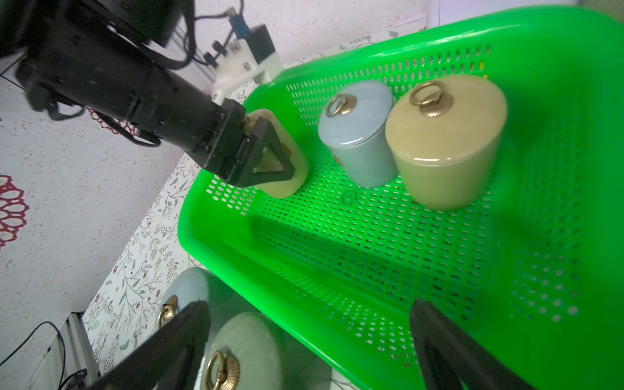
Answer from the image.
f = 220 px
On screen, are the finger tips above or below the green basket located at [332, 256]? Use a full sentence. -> In the camera image, the finger tips are below the green basket located at [332, 256].
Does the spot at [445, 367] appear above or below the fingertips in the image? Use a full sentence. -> In the image, the spot at [445, 367] is below the fingertips.
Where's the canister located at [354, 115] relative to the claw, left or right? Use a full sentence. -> Aligning the TCP with the canister located at [354, 115] requires a shift to the right.
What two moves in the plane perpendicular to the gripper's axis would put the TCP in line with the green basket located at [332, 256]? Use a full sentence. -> The in-plane displacement from the gripper axis to the green basket located at [332, 256] amounts to 26 mm right and 93 mm down.
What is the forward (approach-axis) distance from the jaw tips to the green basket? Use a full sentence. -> Along where the gripper points, the separation between its tips and the green basket is 137 mm.
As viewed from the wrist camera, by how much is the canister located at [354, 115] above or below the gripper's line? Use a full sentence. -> Aligning the fingers with the canister located at [354, 115], as seen in the wrist camera, takes a vertical move of 54 mm up.
